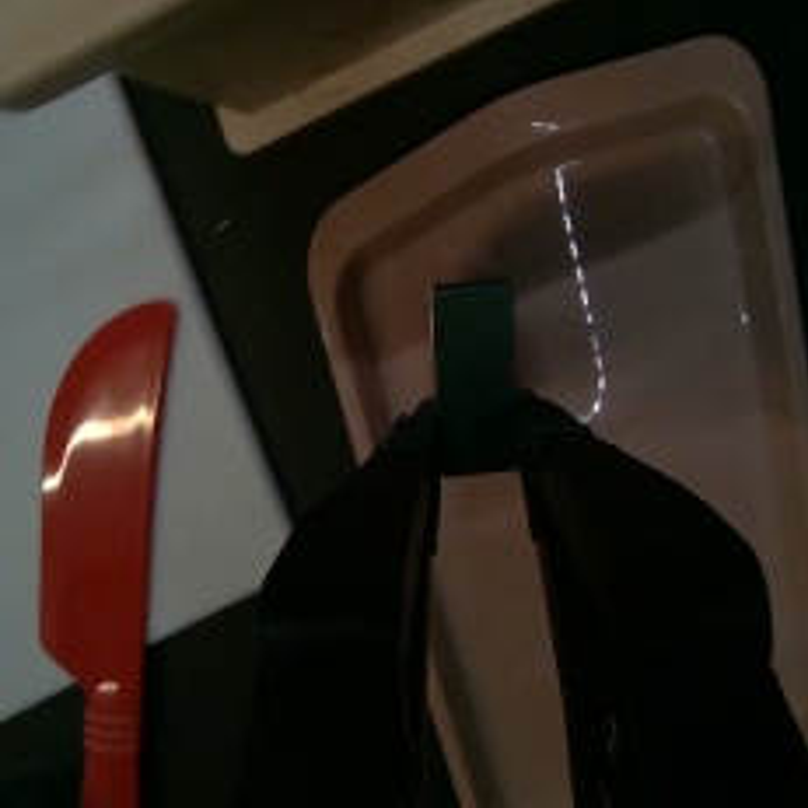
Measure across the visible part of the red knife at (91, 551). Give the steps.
Actual size ≈ 3.9 cm
Opposite edges: (42, 547), (147, 556)
Size in the image = √((147 - 42)² + (556 - 547)²) = 105 px
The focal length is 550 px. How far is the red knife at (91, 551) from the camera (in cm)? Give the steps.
Depth = focal length × actual size / size in the image = 550 × 3.9 / 105 = 20.4 cm
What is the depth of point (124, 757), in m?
0.211
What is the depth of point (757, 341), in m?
0.182
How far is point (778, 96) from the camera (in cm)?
17.2
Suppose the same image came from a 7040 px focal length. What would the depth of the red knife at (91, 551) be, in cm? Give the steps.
Depth = focal length × actual size / size in the image = 7040 × 3.9 / 105 = 261.5 cm
